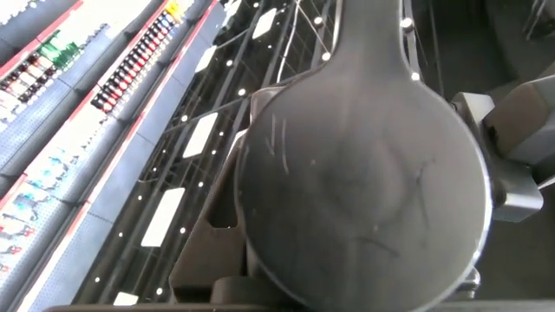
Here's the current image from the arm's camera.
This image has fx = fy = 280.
[request] 7.8 cm — is the surface at column 525, row 118 closer than that to the camera? Yes or no?
[reply] No.
[request] Please report the distance between the lens and the surface at column 505, row 108. Measure in centimetres. Digits only.
[reply] 20.0
[request] Give me the depth of the surface at column 538, row 140. Measure in centimetres. Digits only.
[reply] 18.2
[request] Depth to the surface at column 511, row 145, please. Measure in centimetres. Digits only.
[reply] 19.4
